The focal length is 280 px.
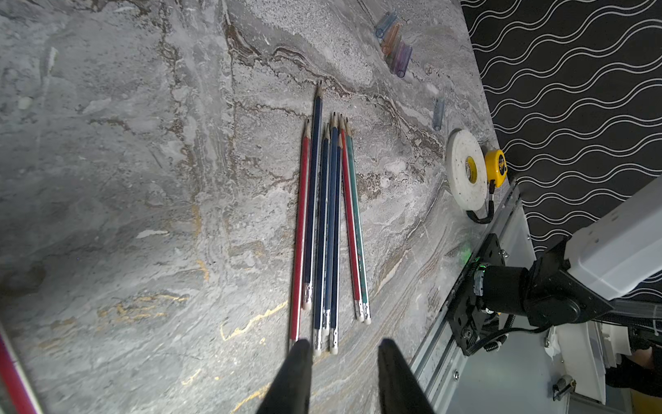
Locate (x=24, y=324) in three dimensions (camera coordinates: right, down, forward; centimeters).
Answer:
(-13.8, 5.0, 13.4)

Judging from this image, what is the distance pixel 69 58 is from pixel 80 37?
1.3cm

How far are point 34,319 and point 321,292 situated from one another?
16.0 centimetres

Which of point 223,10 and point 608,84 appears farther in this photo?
point 608,84

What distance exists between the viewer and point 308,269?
22.4 centimetres

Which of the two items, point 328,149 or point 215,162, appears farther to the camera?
point 328,149

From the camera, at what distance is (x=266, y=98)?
220mm

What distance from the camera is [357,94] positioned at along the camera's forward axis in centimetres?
28.6

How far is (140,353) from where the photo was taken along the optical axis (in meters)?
0.159

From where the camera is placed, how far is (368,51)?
30.4cm

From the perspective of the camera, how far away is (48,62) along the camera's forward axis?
0.146 m

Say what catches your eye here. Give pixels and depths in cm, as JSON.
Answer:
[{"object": "white disc", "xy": [467, 168], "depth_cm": 43.2}]

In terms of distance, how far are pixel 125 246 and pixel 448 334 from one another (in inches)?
14.06

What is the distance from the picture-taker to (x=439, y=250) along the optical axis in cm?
36.1

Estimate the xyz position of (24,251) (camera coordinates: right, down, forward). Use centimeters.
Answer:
(-14.0, 1.9, 13.6)

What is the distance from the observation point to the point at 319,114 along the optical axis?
0.243m

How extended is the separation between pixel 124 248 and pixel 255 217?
0.076 meters

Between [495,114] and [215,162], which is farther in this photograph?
[495,114]
